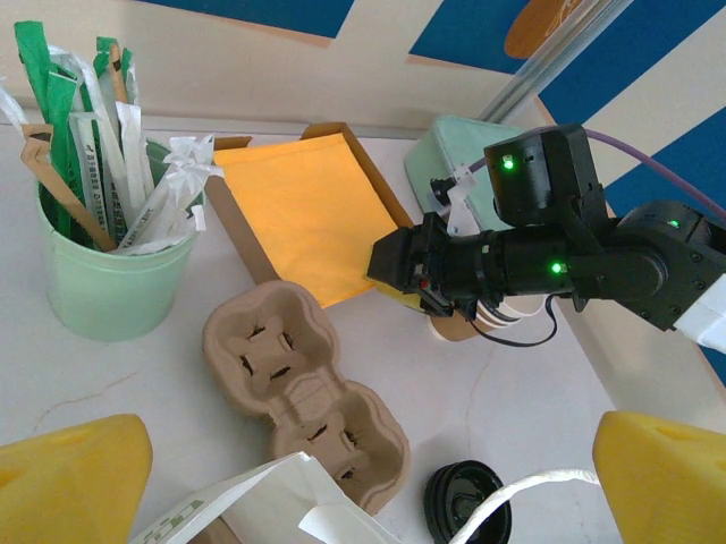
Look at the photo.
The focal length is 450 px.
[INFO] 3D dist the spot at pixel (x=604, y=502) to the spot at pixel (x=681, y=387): 0.23 metres
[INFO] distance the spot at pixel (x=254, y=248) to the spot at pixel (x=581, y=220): 0.31 metres
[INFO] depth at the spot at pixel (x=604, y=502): 0.59 metres
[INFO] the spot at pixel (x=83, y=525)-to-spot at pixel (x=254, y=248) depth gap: 0.39 metres
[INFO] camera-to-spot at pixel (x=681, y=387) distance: 0.67 metres
